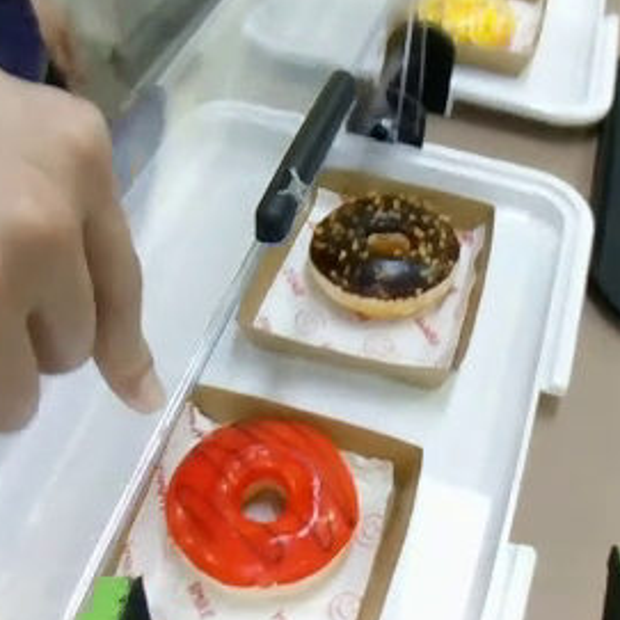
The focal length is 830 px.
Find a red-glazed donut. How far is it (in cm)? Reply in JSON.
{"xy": [259, 456], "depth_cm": 40.2}
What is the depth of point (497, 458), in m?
0.447
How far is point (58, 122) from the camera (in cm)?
17.9
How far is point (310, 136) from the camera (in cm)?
29.6
